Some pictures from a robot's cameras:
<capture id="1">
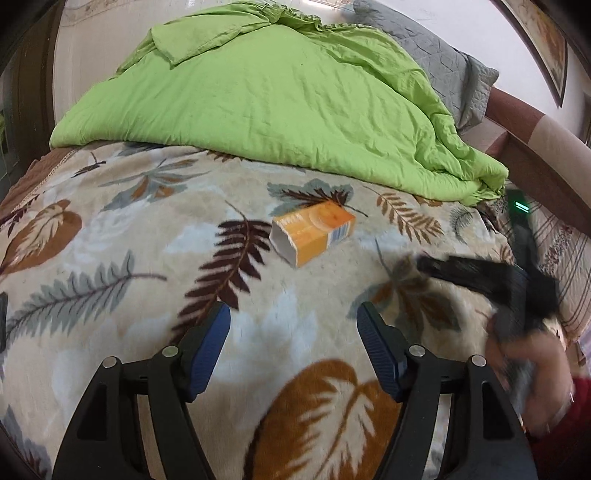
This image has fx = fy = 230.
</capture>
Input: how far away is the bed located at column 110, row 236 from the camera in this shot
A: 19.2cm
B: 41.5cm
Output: A
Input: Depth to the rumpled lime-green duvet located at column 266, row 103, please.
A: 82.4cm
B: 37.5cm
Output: B
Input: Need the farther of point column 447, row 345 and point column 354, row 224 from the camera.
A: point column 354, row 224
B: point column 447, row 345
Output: A
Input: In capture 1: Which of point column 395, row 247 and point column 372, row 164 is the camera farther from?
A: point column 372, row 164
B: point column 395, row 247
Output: A
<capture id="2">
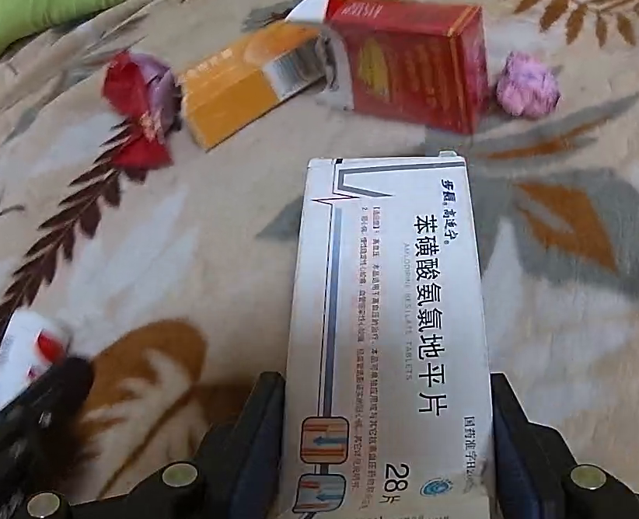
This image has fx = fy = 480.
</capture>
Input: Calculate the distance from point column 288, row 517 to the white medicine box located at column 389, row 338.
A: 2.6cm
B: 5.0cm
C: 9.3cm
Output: B
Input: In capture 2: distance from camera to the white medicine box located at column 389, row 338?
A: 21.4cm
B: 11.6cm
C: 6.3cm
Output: B
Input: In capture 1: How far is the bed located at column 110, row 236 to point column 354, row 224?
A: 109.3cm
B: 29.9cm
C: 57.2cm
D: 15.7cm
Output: B
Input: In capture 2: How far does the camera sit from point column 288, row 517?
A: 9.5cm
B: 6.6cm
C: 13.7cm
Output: A
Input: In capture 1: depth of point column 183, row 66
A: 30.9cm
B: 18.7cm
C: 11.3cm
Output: A
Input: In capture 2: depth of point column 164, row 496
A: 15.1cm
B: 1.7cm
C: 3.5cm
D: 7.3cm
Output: D
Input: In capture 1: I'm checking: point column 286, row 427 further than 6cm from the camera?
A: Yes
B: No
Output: A
